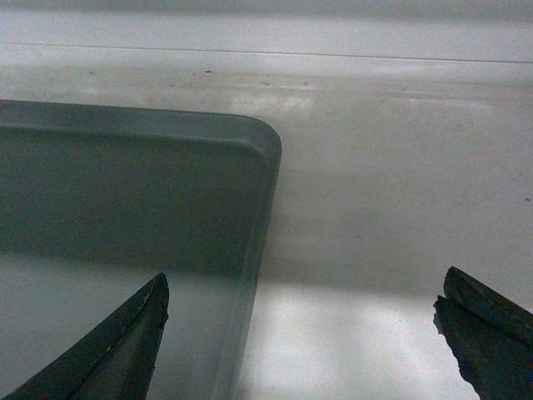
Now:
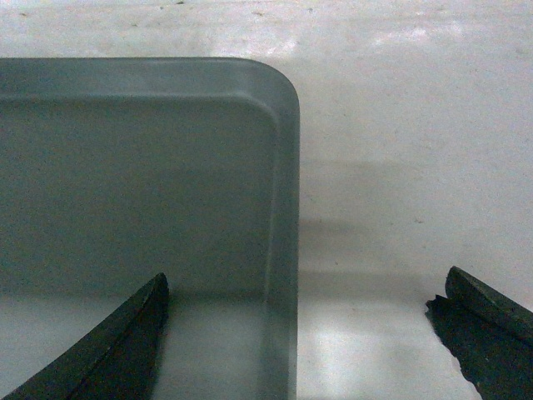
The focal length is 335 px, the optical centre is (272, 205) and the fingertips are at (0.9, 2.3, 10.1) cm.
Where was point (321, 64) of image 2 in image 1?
[307, 123]
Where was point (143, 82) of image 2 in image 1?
[172, 127]
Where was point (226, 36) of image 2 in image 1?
[240, 98]
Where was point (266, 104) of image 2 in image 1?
[260, 148]
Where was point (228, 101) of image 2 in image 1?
[233, 145]
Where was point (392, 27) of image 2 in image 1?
[365, 100]
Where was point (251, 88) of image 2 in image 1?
[250, 137]
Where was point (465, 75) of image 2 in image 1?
[414, 139]
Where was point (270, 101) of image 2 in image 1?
[263, 146]
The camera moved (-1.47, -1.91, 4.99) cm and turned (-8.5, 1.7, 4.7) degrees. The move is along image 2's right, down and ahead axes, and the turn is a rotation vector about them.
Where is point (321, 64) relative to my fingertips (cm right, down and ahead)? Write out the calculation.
Same point in image 1: (307, 123)
Lens distortion: small
Without the rotation = (307, 123) rotated by (8.5, -1.7, -4.7) degrees = (289, 66)
Parallax in x = 289 - 321 = -32 px
Pixels from centre = 289 - 272 = 17 px
Depth = (focal length * move right - pixels from centre * move ahead) / parallax = (335 * (-1.47) - 17 * 4.99) / (-32) = (-492.45 - 84.83) / (-32) = -577.28 / (-32) = 18.0 cm
Right of the camera = (x - centre x) * depth / focal length = (321 - 272) * 18.0 / 335 = 2.6 cm
Down from the camera = (y - centre y) * depth / focal length = (64 - 205) * 18.0 / 335 = -7.6 cm
Offset = (right, down, depth) - fingertips = (2.6, -7.6, 18.0) - (0.9, 2.3, 10.1) = (1.7, -9.9, 7.9) cm
Between the fingers? no
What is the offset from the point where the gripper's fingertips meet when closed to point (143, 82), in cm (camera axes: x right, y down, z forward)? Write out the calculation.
Same point in image 1: (172, 127)
Lens distortion: small
Without the rotation = (172, 127) rotated by (8.5, -1.7, -4.7) degrees = (148, 81)
Parallax in x = 148 - 143 = 5 px, too small to triangulate
Estimated depth: about 15.6 cm
Right of the camera = (x - centre x) * depth / focal length = (143 - 272) * 15.6 / 335 = -6.0 cm
Down from the camera = (y - centre y) * depth / focal length = (82 - 205) * 15.6 / 335 = -5.7 cm
Offset = (right, down, depth) - fingertips = (-6.0, -5.7, 15.6) - (0.9, 2.3, 10.1) = (-6.9, -8.0, 5.5) cm
Between the fingers? no
